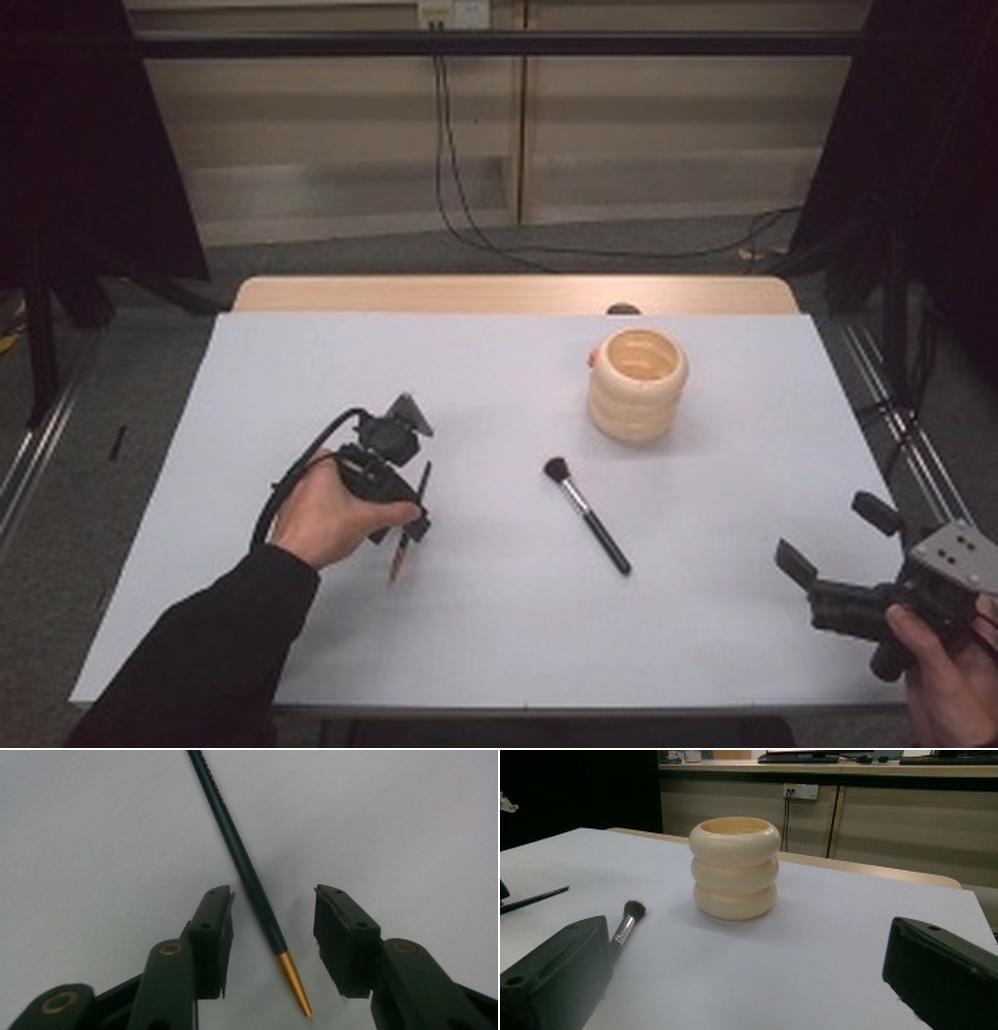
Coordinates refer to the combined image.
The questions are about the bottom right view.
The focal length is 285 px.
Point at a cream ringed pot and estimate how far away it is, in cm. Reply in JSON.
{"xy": [734, 869], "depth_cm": 29.5}
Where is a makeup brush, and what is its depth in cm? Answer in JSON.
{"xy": [625, 921], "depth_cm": 31.3}
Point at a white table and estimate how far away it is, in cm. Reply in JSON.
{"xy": [810, 986], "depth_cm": 23.8}
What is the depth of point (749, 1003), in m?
0.225
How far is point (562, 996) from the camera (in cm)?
6.2
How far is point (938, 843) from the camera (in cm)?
129.9
